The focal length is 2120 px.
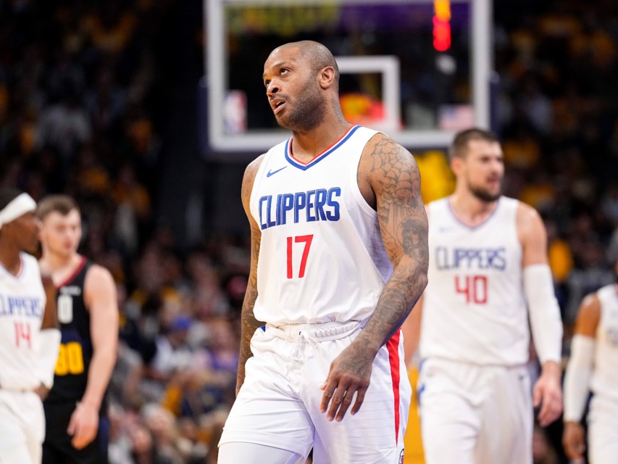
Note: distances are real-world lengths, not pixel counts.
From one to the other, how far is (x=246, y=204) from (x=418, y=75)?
13307mm

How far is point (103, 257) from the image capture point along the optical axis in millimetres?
30574

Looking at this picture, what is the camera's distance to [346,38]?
2344cm

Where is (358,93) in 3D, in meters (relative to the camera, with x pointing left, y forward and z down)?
(-0.54, 23.28, -1.52)

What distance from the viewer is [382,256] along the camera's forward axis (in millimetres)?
9249

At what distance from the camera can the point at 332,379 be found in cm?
809

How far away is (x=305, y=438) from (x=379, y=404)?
35cm

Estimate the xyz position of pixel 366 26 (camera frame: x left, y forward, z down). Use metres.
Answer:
(-0.63, 23.40, -2.27)

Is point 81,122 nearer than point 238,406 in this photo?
No

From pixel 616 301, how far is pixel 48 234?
4738mm

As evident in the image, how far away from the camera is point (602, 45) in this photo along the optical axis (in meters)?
39.1

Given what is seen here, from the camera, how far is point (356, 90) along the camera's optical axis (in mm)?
23248

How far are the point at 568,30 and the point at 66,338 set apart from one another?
25839 millimetres

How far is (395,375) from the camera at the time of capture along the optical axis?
9045mm

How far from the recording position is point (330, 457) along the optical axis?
8.91 metres

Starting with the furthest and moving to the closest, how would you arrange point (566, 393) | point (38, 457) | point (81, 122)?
point (81, 122)
point (566, 393)
point (38, 457)

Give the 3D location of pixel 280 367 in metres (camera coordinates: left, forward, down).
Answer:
(0.12, 8.93, 0.57)

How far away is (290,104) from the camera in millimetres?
9313

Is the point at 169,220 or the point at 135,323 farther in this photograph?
the point at 169,220

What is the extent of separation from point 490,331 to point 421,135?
8868 mm

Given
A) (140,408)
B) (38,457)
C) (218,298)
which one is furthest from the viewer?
(218,298)

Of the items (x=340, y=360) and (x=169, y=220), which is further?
(x=169, y=220)

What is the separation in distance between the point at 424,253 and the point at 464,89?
14.3 m
